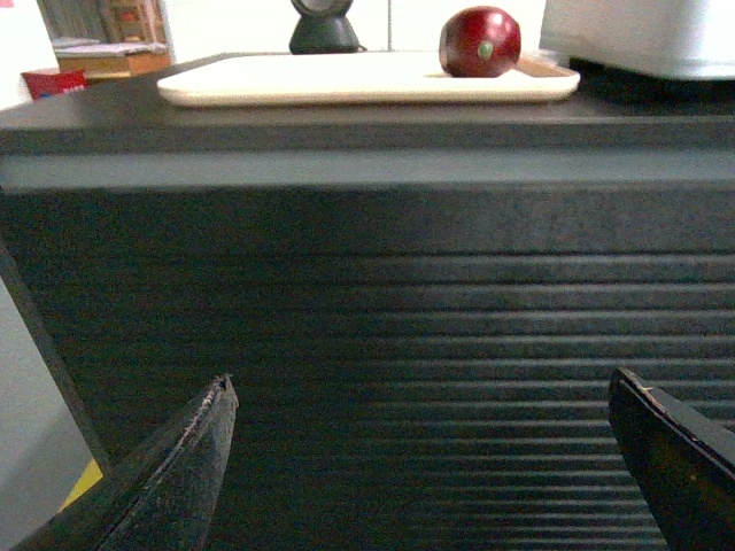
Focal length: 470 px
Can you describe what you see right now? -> A dark red, round fruit sits on a shallow beige tray on a dark counter with a ridged dark front, with a black round-headed device behind it and two dark gripper fingers in the foreground.
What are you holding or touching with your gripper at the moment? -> Nothing, the gripper is empty.
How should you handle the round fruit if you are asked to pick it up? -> Grip it gently around its sides so it doesn't bruise or roll away.
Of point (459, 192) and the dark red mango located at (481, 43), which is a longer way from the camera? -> dark red mango located at (481, 43)
